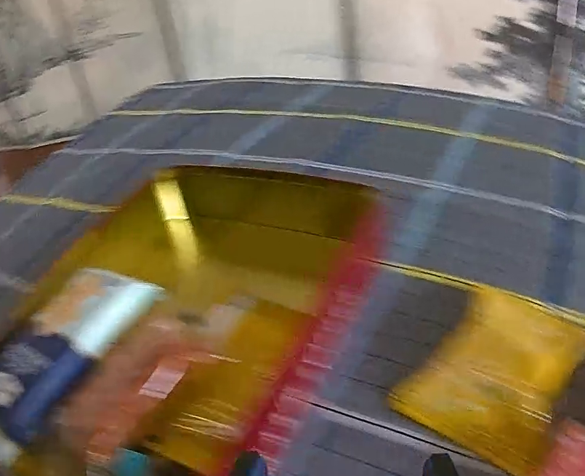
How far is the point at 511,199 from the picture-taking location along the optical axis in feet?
1.07

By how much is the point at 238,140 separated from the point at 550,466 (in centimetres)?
42.2

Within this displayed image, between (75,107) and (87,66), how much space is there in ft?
0.69

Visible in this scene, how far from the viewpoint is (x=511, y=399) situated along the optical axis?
6.93 inches

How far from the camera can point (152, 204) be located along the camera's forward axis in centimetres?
32.9

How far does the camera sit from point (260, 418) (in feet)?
0.52

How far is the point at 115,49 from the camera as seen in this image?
127.3 centimetres

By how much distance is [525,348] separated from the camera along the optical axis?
19.1 cm

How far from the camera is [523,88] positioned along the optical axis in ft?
2.81

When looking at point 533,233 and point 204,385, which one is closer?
point 204,385

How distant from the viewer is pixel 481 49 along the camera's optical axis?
0.86 metres

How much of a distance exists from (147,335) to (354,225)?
0.485 ft

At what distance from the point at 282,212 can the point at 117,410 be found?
0.18 metres

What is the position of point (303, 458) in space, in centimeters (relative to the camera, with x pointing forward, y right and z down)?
(18.7, 0.4, 10.0)

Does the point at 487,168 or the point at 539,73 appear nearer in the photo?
the point at 487,168

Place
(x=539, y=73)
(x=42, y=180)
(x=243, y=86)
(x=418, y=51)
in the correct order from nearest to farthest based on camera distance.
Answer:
(x=42, y=180) < (x=243, y=86) < (x=539, y=73) < (x=418, y=51)

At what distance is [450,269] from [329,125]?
0.25m

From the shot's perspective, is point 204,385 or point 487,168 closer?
point 204,385

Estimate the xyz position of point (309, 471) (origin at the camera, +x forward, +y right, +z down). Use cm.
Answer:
(18.1, 0.6, 10.4)

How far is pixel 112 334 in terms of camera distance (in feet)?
0.70

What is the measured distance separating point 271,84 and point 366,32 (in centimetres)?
50.2

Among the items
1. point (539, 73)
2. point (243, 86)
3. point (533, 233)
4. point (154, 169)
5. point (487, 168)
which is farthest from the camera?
point (539, 73)

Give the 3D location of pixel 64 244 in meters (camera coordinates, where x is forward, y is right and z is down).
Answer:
(0.379, -0.212, -0.005)
